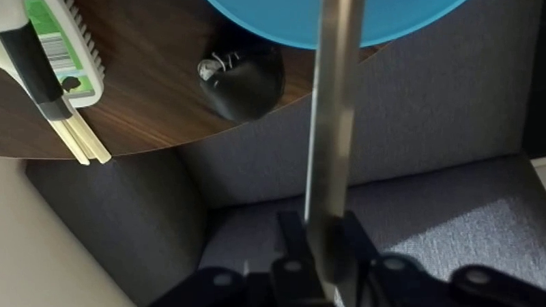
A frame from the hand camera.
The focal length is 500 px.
The estimated depth of the black-and-white scrub brush at (x=50, y=44) from the camera is 30.8 cm.
The estimated depth of pixel (x=94, y=59) from the camera is 33.3 cm.
The estimated depth of pixel (x=458, y=93) from the camera is 110.6 cm.
The estimated depth of pixel (x=195, y=19) from the camera is 33.1 cm.
The estimated depth of pixel (x=474, y=7) from the camera is 97.3 cm.
The estimated depth of pixel (x=175, y=240) from the camera is 122.2 cm.
Looking through the camera, pixel (x=127, y=174) is about 107.3 cm away.
